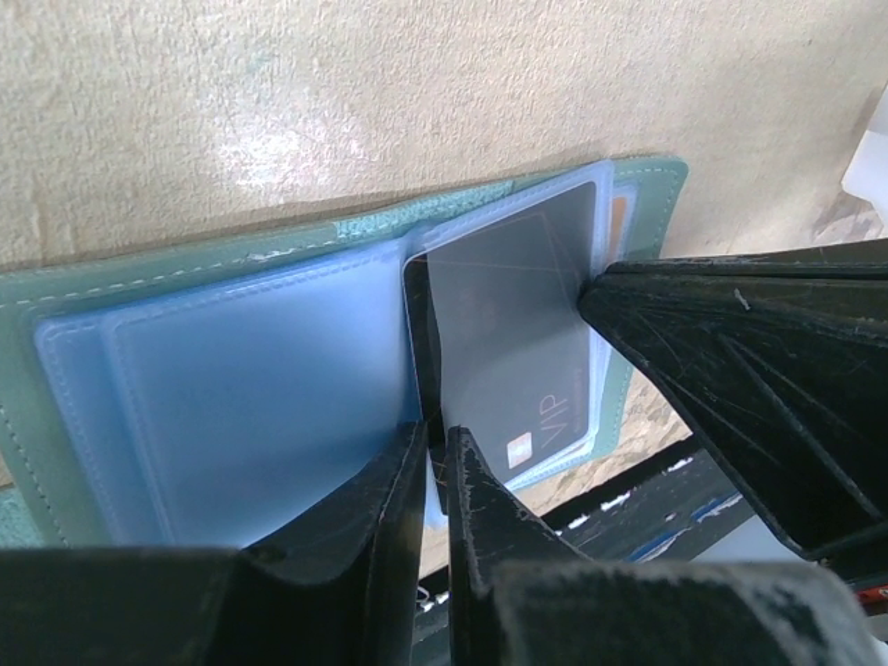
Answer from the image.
You're trying to reach the black credit card. Move left or right? Answer: right
Can you tell how far the black credit card is from the camera, in inches? Round it. Just the number. Answer: 6
